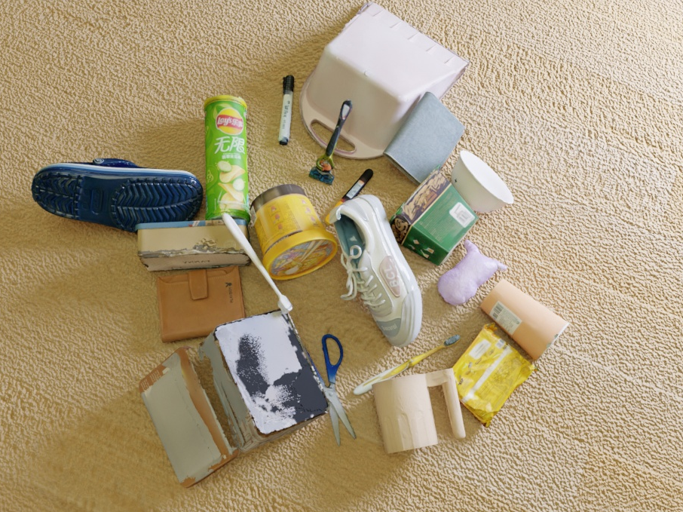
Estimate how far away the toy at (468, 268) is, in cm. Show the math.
Opposite edges: (485, 255), (451, 304)
Actual size parallel to the image plane ≈ 9.6 cm
Apparent size = √((485 - 451)² + (304 - 255)²) = 60 px
Focal length ≈ 690 px
Depth = focal length × actual size / apparent size = 690 × 9.6 / 60 = 110.4 cm
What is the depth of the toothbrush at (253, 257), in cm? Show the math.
Opposite edges: (223, 213), (289, 312)
Actual size parallel to the image plane ≈ 17.8 cm
Apparent size = √((289 - 223)² + (312 - 213)²) = 119 px
Depth = focal length × actual size / apparent size = 690 × 17.8 / 119 = 103.2 cm
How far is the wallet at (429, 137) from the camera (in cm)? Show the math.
Opposite edges: (447, 108), (401, 170)
Actual size parallel to the image plane ≈ 12.9 cm
Apparent size = √((447 - 401)² + (170 - 108)²) = 77 px
Depth = focal length × actual size / apparent size = 690 × 12.9 / 77 = 115.6 cm
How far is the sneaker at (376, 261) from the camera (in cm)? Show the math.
Opposite edges: (341, 204), (405, 346)
Actual size parallel to the image plane ≈ 23.4 cm
Apparent size = √((405 - 341)² + (346 - 204)²) = 156 px
Depth = focal length × actual size / apparent size = 690 × 23.4 / 156 = 103.5 cm
